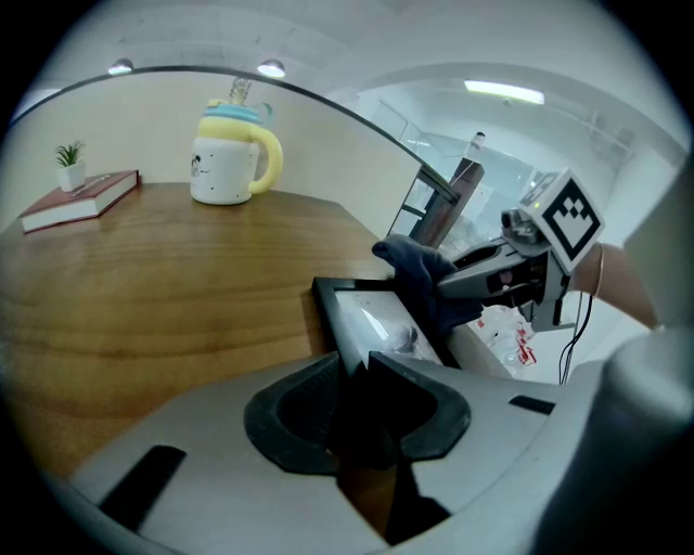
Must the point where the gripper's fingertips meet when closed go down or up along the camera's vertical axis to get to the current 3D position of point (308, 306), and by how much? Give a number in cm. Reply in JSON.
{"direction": "up", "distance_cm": 2.5}

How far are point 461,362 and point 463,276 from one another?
0.096m

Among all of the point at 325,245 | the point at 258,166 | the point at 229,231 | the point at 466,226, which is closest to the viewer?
the point at 229,231

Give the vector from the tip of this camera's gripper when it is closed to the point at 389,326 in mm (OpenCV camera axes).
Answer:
(28, -4, 37)

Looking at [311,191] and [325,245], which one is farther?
[311,191]

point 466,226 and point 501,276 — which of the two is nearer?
point 501,276

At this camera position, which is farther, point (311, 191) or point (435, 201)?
point (435, 201)

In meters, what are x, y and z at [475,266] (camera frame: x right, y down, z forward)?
(0.129, -0.009, 0.146)

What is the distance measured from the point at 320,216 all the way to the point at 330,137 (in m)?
0.236

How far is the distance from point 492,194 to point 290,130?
3214 millimetres

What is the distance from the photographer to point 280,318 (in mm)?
122

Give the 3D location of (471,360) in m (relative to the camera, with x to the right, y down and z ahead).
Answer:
(0.143, 0.103, 0.156)

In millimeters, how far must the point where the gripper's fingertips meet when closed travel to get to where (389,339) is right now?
36

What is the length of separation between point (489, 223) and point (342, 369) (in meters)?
3.261

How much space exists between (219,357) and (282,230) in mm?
195

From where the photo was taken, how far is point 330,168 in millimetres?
413

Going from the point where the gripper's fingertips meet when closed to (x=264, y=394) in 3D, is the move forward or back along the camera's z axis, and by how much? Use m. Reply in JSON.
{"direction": "back", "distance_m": 0.062}

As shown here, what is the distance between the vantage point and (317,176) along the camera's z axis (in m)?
0.412

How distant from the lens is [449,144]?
2370 mm

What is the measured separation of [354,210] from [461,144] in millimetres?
3462

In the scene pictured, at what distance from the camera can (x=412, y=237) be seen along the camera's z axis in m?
1.015

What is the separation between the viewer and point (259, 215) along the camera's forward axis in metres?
0.245

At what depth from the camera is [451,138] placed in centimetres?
231.4

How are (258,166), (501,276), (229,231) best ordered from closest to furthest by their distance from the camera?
(501,276) < (229,231) < (258,166)

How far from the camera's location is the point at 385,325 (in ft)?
0.480

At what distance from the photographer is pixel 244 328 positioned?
0.336 ft

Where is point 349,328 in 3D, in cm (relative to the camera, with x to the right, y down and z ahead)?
(-0.1, 4.4, 12.9)
